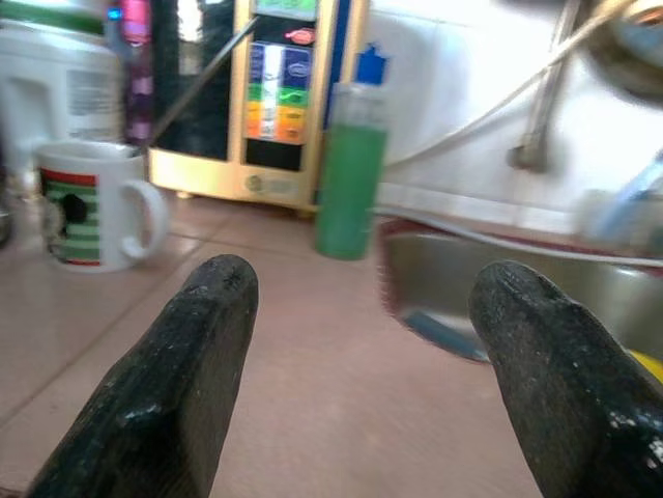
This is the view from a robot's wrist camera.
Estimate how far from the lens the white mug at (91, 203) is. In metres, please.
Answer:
I'd estimate 0.31m.
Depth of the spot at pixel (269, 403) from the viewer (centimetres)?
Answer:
23cm.
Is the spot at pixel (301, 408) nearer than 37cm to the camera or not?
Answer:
Yes.
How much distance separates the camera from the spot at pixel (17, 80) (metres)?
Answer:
The camera is 0.45m from the spot at pixel (17, 80).
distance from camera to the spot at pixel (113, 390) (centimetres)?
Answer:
That's 6cm.
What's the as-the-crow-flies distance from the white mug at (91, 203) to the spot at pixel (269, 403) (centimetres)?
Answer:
The distance is about 20cm.
